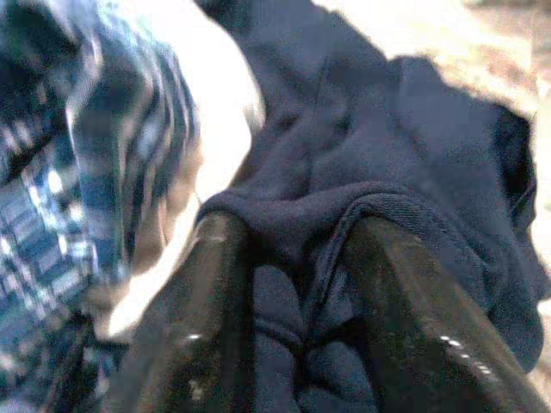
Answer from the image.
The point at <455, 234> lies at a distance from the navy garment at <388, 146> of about 4.4 cm.
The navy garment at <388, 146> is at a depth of 12.6 cm.
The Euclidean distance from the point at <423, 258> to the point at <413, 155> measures 6.7 cm.
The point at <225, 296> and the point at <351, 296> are 3.7 cm apart.
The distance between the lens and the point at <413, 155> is 12.5 cm.
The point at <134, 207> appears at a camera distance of 10.5 cm.
